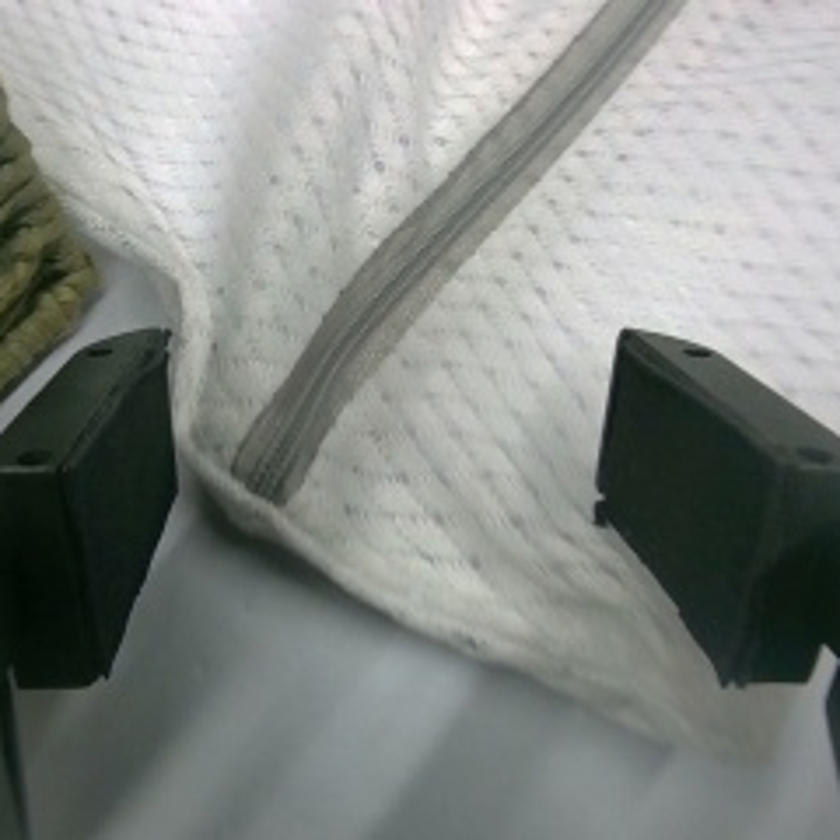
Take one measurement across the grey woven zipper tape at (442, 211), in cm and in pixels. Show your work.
Physical size: about 1.2 cm
Opposite edges: (419, 207), (474, 251)
Size in pixels = sqrt((474 - 419)^2 + (251 - 207)^2) = 70 px
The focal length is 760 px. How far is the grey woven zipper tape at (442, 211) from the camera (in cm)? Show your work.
Depth = focal length * physical size / size in pixels = 760 * 1.2 / 70 = 13.0 cm
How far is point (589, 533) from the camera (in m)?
0.103
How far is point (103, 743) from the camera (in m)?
0.100
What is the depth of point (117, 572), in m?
0.078
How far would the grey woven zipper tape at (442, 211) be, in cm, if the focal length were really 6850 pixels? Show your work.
Depth = focal length * physical size / size in pixels = 6850 * 1.2 / 70 = 117.4 cm
